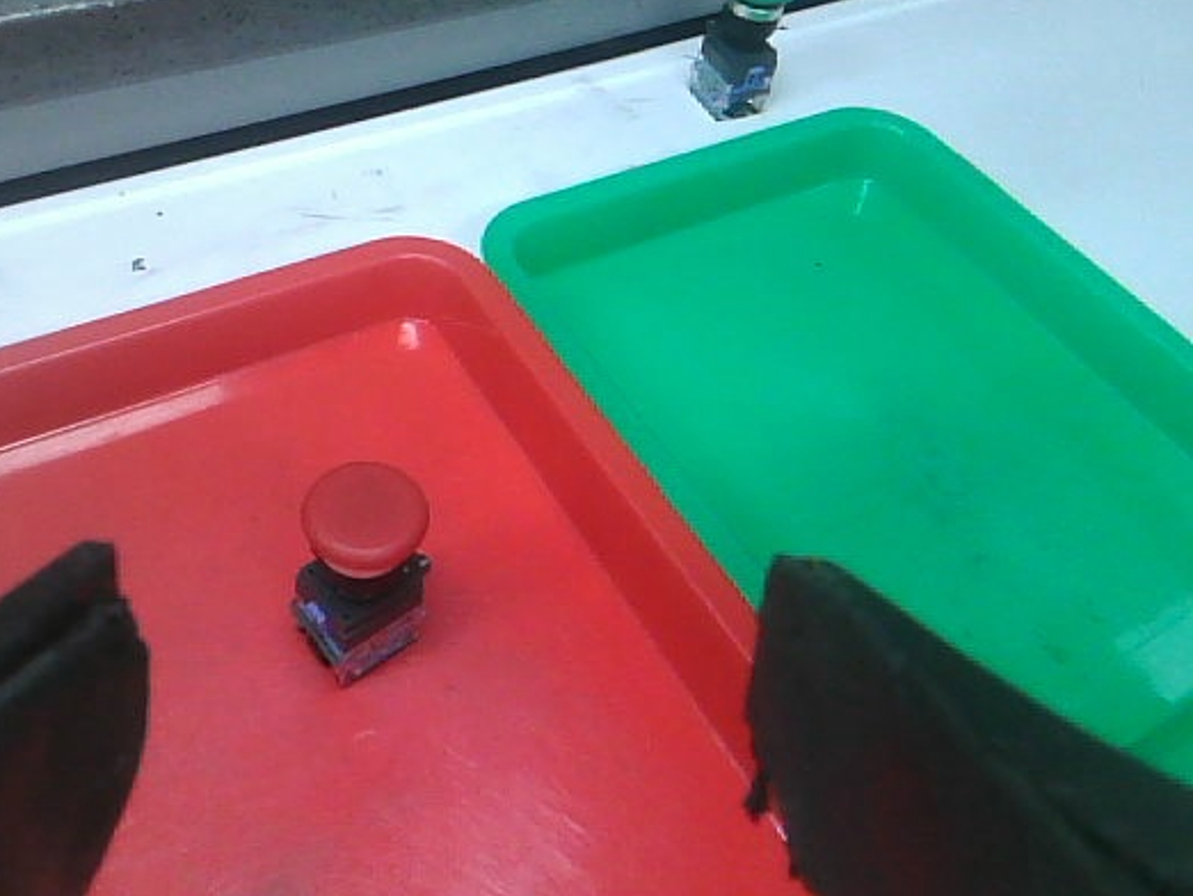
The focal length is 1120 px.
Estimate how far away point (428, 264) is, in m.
0.479
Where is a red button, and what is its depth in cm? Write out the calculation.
Pixel: (362, 515)
Edge pixels: (302, 520), (428, 520)
Apparent size = 428 - 302 = 126 px
Actual size ≈ 3.7 cm
Distance = focal length · actual size / apparent size = 1120 · 3.7 / 126 = 32.9 cm
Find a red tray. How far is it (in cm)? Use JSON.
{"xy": [515, 798], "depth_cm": 35.6}
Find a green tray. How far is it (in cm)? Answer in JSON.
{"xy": [860, 364], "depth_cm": 50.2}
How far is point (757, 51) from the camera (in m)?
0.597
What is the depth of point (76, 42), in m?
0.474
